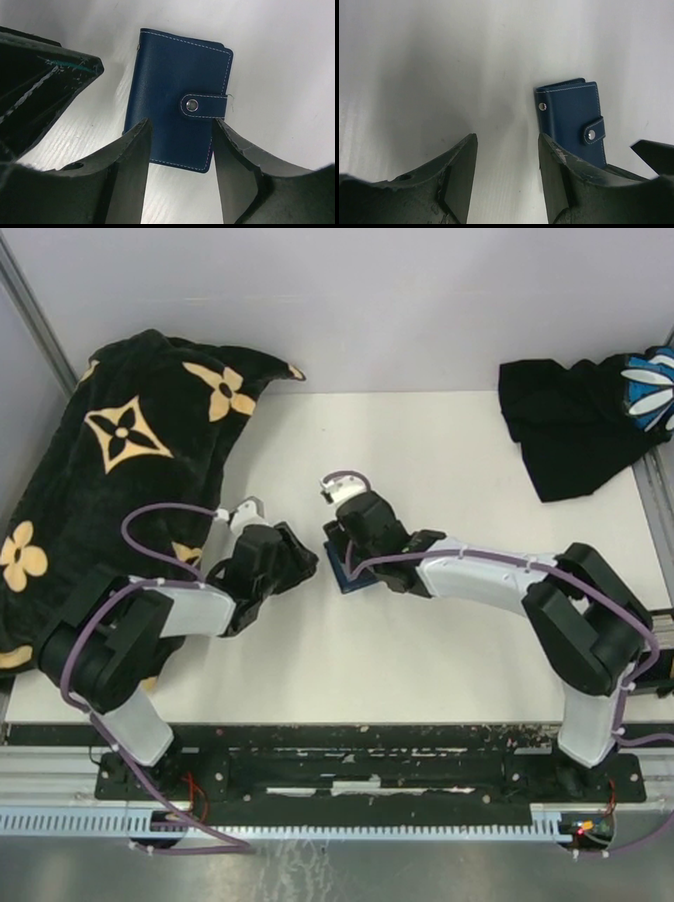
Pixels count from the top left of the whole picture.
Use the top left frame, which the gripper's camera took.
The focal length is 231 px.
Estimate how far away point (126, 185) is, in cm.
8.4
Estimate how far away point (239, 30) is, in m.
0.202
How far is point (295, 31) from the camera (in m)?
0.205
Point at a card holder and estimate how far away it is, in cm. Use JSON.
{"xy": [177, 85], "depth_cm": 18.4}
